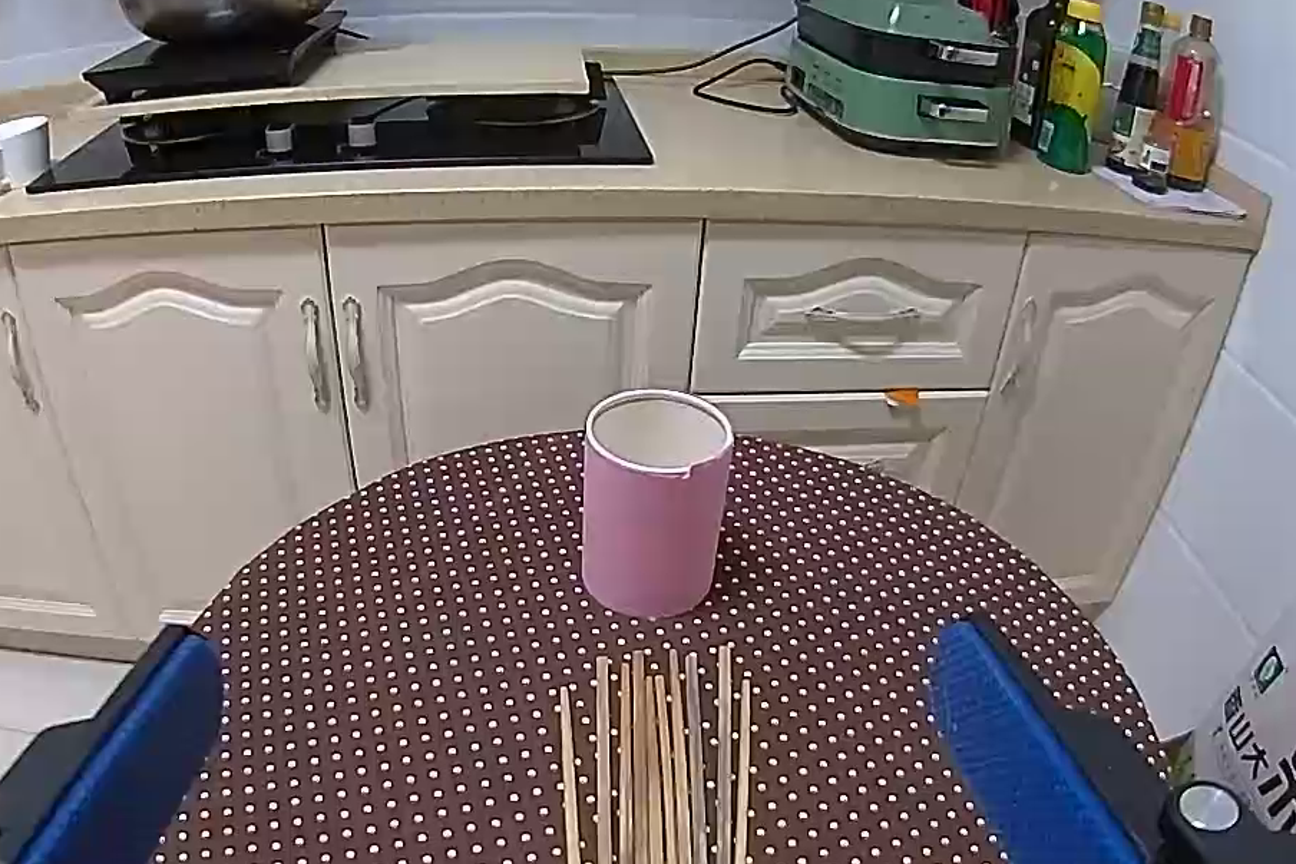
### If this photo is mirrored horizontally, which side of the pink paper cup will the white mug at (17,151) be on, left or right?
right

### Which way does the white mug slide in the picture if it's pulled away from the pink paper cup, left or right?
left

### A list sorted from nearest to farthest from the camera puts the white mug before the pink paper cup. Is that order correct or wrong?
wrong

### If a flash went off at the camera, which object would its light reach last, the pink paper cup or the white mug?
the white mug

